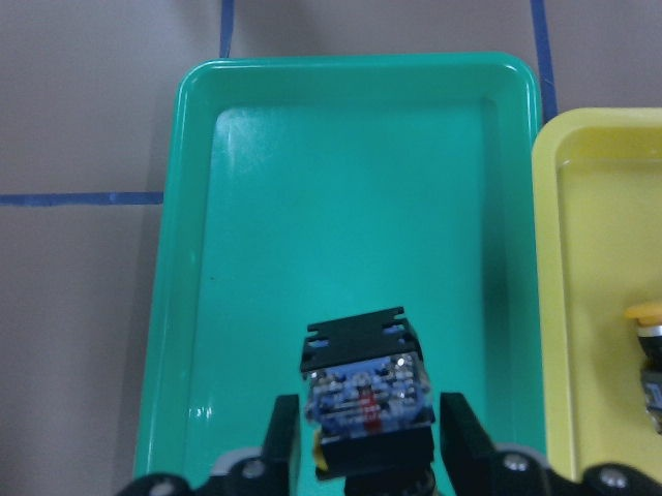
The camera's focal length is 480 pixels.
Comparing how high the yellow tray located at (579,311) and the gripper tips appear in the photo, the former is higher.
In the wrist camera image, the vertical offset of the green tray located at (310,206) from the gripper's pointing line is 6.7 cm up.
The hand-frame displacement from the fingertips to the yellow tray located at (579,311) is 14.7 cm to the right, 0.0 cm up and 15.1 cm forward.
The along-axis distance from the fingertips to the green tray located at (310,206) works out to 19.2 cm.
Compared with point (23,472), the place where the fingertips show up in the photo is higher.
